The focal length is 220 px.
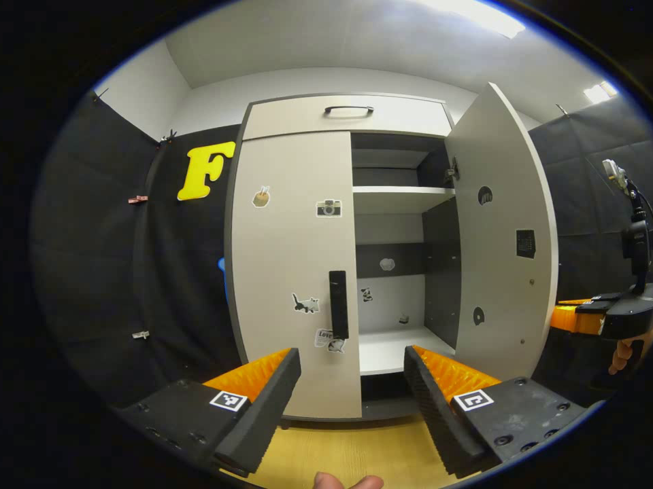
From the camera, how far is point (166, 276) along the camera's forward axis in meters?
0.778

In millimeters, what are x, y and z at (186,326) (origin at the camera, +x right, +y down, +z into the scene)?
(-652, 412, 775)

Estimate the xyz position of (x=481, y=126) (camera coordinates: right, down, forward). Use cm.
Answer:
(25.7, -23.4, 24.8)

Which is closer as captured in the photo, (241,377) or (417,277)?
(241,377)

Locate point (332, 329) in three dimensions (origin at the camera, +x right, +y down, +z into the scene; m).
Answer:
(0.009, 0.173, 0.365)

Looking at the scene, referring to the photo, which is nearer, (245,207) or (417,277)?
(245,207)

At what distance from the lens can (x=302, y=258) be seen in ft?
1.342

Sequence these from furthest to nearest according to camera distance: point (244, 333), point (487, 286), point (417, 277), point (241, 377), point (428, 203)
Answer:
point (417, 277) > point (428, 203) > point (244, 333) > point (487, 286) > point (241, 377)

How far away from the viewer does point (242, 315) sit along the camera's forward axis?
0.409m

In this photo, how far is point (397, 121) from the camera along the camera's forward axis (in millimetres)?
413

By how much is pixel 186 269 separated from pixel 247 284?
1.902 ft

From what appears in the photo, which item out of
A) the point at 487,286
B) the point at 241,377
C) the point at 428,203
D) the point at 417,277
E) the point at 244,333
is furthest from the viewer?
the point at 417,277

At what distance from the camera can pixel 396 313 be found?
0.680 metres

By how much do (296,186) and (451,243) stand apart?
0.385 meters

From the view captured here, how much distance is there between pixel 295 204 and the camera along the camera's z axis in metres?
0.417

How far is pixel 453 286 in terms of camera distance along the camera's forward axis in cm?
45.2

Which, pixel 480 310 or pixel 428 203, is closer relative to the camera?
pixel 480 310

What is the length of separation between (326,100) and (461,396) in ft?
2.010

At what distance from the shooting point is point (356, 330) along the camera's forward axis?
0.396 metres

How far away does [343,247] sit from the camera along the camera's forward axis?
405 mm

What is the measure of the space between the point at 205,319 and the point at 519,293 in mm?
1016

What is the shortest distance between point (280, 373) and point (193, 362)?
1.075 m

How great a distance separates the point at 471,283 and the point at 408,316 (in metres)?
0.383
